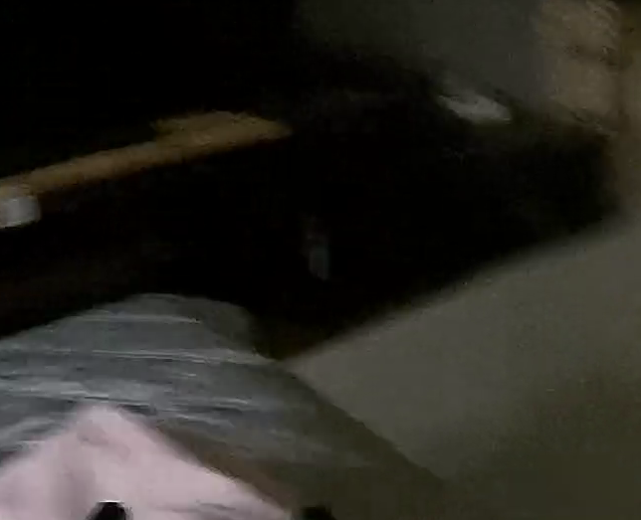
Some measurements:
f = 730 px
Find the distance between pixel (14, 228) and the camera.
Its depth is about 0.910 metres.
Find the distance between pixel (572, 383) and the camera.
Its depth is about 1.155 metres.
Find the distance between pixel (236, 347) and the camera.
Its depth is about 0.446 metres.
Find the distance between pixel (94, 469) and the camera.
Its depth is about 0.211 metres.
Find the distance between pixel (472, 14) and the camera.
Its depth is about 1.828 metres.
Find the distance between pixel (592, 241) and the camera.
Its depth is about 1.727 metres.
